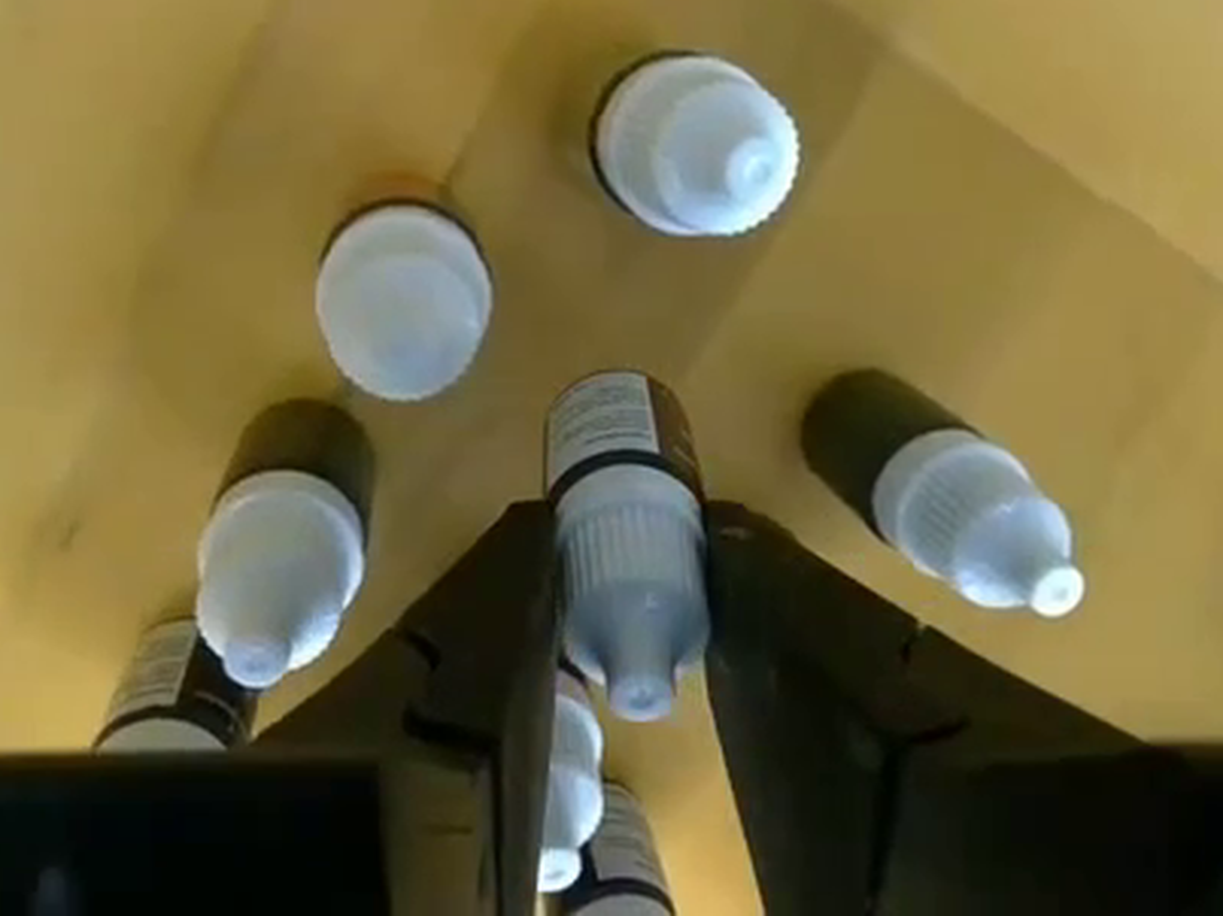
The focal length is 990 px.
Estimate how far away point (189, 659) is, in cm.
13.0
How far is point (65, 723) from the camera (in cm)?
14.6
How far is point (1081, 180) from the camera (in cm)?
14.2
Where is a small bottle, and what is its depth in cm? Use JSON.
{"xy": [939, 489], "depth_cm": 11.1}
